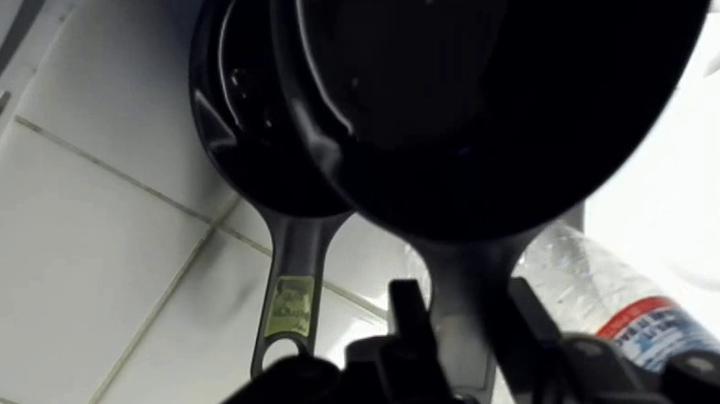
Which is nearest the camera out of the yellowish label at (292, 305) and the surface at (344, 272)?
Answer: the yellowish label at (292, 305)
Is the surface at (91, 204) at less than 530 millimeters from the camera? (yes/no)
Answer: yes
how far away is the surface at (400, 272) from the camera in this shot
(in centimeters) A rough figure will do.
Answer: 29 centimeters
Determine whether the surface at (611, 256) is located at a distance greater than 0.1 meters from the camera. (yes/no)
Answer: yes
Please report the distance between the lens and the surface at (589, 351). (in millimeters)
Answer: 127 millimeters
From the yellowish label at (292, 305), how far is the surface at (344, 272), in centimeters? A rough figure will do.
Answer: 5 centimeters
